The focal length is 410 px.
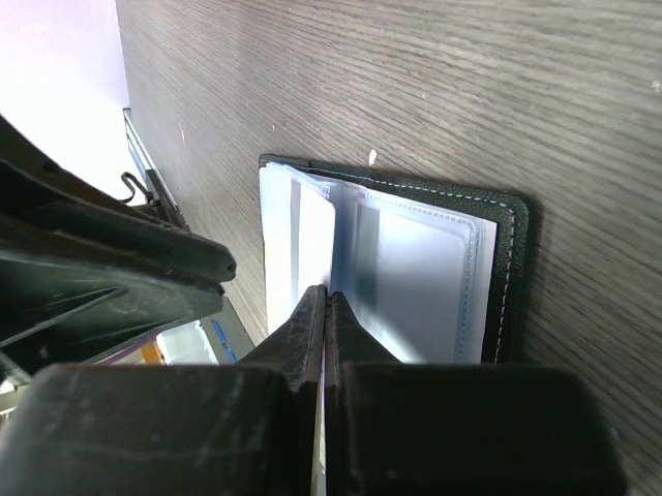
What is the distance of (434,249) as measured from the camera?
11.5 cm

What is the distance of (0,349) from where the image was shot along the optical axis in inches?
5.69

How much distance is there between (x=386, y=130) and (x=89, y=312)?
130 mm

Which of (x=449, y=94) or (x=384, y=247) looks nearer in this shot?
(x=449, y=94)

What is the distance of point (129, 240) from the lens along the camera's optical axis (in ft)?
0.536

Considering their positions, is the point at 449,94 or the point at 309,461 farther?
the point at 449,94

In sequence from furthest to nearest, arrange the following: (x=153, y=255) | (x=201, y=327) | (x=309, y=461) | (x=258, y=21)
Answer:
1. (x=201, y=327)
2. (x=258, y=21)
3. (x=153, y=255)
4. (x=309, y=461)

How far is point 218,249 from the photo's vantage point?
0.171 meters

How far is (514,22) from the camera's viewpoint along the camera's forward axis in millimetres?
87

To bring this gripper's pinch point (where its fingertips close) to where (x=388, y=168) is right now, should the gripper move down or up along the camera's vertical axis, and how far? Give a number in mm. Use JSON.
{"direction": "up", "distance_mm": 44}

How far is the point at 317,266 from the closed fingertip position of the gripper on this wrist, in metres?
0.021

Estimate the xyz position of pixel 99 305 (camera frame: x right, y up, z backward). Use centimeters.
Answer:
(-8.9, -2.2, -15.3)

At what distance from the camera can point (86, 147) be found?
2.155ft

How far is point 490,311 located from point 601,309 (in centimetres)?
2.5

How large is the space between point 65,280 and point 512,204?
0.149m

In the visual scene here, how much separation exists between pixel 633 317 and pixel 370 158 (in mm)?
88

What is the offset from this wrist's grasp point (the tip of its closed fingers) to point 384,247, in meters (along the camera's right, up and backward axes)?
(0.020, 0.018, 0.015)

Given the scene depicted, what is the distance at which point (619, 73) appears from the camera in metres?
0.073

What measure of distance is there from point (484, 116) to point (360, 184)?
2.09 inches

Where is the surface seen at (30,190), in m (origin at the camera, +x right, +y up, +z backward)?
(-0.115, 0.022, -0.152)

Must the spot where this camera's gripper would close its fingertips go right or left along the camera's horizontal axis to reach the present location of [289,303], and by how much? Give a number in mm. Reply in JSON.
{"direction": "left", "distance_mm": 19}

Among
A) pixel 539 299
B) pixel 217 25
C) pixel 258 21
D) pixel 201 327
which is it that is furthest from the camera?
pixel 201 327

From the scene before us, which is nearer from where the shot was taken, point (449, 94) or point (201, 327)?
point (449, 94)

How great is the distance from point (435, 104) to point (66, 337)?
0.536 feet

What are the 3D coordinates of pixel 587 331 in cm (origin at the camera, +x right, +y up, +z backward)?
(5.5, -1.8, -8.7)

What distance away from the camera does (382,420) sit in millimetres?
32

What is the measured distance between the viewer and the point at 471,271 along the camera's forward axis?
0.347 ft
